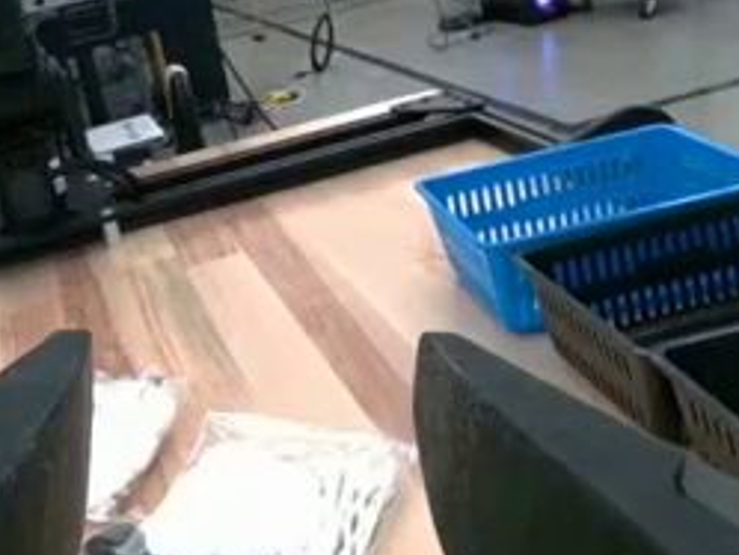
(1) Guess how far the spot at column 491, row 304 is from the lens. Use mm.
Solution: Roughly 527 millimetres
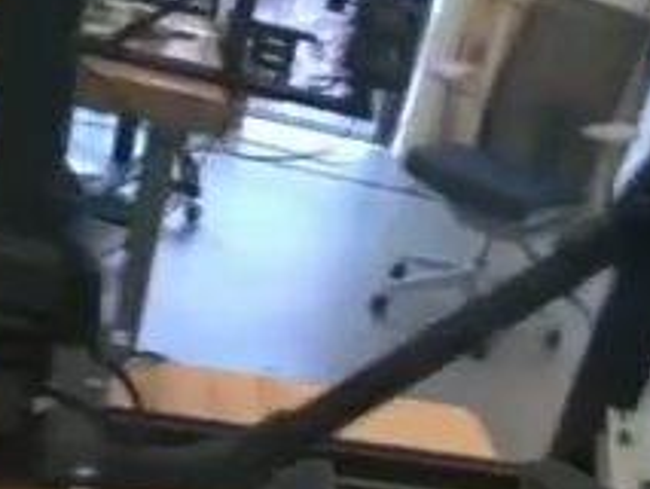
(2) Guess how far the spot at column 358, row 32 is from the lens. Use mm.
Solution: Roughly 1950 millimetres
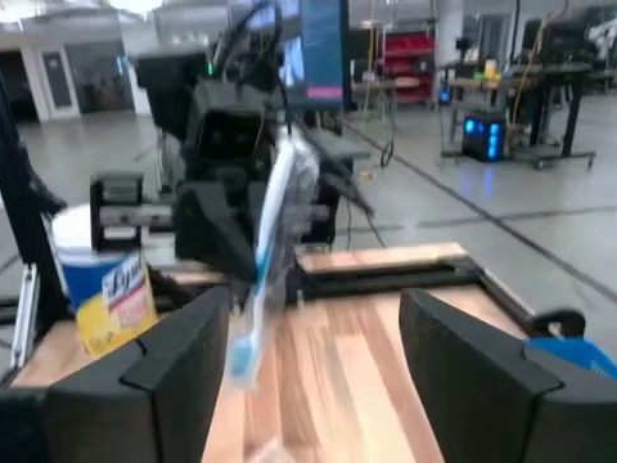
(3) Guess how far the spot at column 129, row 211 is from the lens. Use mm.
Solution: Roughly 276 millimetres
